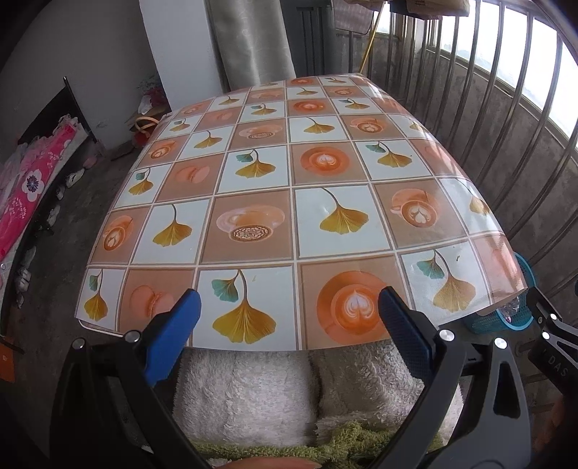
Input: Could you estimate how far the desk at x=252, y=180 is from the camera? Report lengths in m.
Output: Roughly 0.276 m.
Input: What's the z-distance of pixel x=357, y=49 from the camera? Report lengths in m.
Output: Roughly 1.137 m.
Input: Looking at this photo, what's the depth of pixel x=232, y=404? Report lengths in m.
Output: Roughly 0.150 m.
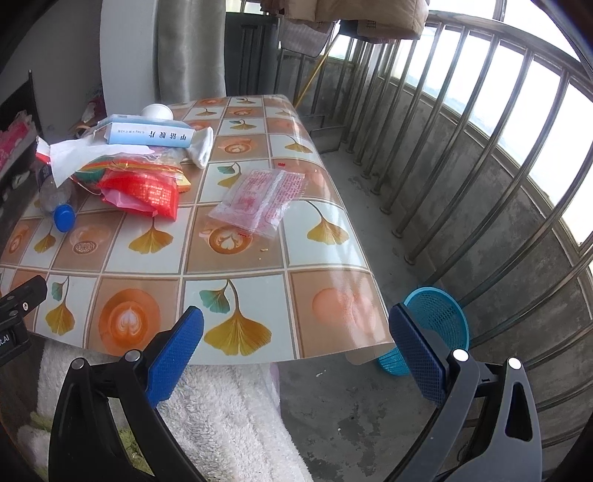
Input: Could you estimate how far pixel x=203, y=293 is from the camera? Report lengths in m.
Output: Roughly 0.184 m.
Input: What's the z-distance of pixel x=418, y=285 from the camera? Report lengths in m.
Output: Roughly 0.822 m.
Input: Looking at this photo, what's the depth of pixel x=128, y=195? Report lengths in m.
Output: Roughly 0.186 m.
